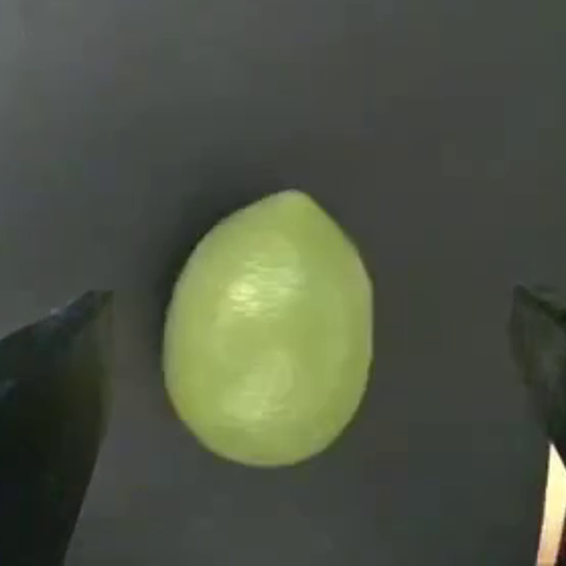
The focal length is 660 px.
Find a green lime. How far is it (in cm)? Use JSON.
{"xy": [270, 309], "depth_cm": 13.9}
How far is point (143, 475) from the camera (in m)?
0.180
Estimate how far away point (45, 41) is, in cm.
15.3
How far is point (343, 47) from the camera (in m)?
0.180
